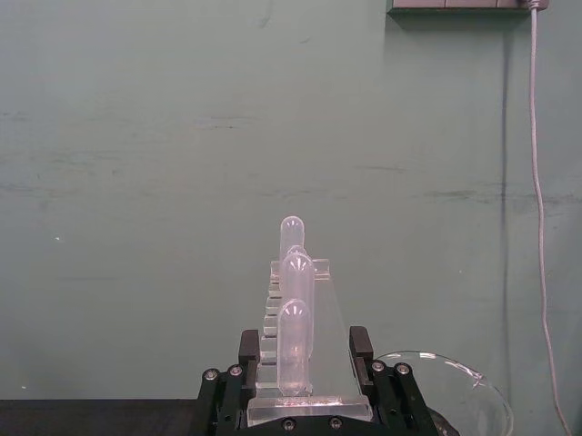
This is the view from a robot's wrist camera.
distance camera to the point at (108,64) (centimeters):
62.3
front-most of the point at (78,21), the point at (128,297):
point at (78,21)
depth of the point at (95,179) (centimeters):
68.3
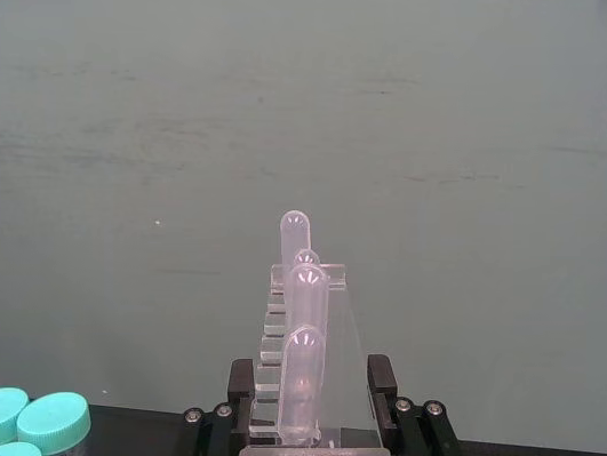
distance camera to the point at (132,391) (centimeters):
87.5
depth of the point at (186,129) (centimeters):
69.6
